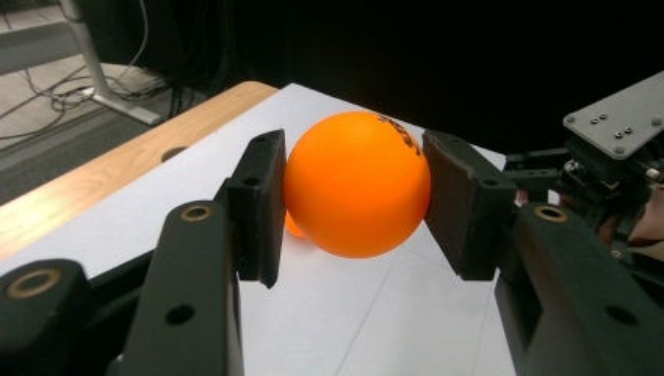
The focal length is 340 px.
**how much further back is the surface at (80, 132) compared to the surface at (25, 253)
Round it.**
The surface at (80, 132) sits 130 cm further back.

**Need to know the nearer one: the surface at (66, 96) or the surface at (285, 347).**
The surface at (285, 347) is the nearer one.

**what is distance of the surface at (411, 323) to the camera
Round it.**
It's 29 cm away.

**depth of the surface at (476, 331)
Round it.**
That's 29 cm.

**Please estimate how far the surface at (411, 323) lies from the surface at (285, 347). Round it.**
Estimated: 11 cm.

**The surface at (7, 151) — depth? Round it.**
I'd say 145 cm.

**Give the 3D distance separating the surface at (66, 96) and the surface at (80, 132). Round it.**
Roughly 39 cm.

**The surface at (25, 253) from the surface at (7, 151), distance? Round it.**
The distance is about 161 cm.

